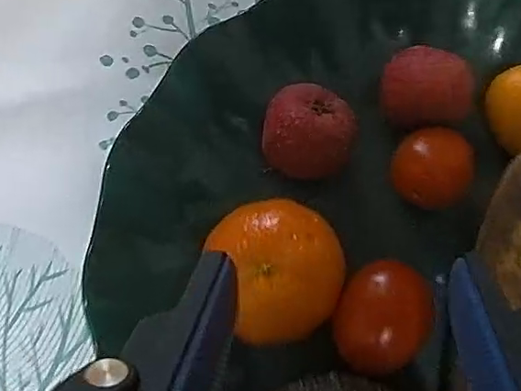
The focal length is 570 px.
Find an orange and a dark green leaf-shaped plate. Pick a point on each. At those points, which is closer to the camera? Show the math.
Orange: at (285, 251), depth ~ 16.4 cm
Dark green leaf-shaped plate: at (183, 163), depth ~ 19.0 cm
Comparison: 16.4 < 19.0
Closer: orange
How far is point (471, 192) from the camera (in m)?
0.21
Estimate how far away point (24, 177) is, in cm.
19.8
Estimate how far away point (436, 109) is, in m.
0.20
